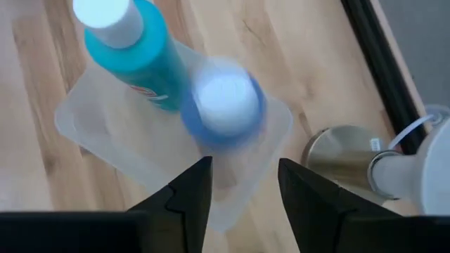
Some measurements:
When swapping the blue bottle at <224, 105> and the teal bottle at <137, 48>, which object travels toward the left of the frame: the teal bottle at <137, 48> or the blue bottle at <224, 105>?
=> the blue bottle
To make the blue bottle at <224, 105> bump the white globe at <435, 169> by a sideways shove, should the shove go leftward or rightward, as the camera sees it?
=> rightward
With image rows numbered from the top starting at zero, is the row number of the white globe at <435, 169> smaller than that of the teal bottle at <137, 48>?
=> no
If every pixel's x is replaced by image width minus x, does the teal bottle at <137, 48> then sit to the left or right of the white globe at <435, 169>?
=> right
